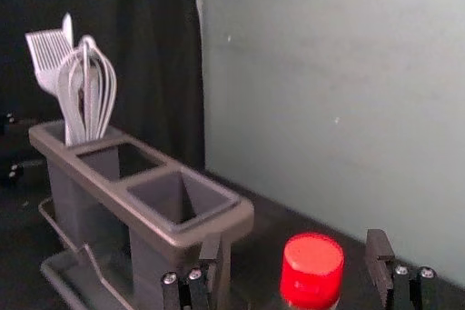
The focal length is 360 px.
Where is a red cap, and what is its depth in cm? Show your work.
Pixel: (312, 271)
Edges: (281, 268), (342, 276)
Size in pixels = sqrt((342 - 281)^2 + (276 - 268)^2) = 62 px
Real size: about 2.8 cm
Depth = focal length * real size / size in pixels = 360 * 2.8 / 62 = 16.3 cm
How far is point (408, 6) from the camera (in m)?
0.645
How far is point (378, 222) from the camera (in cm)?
78.4
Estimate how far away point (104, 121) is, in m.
0.307
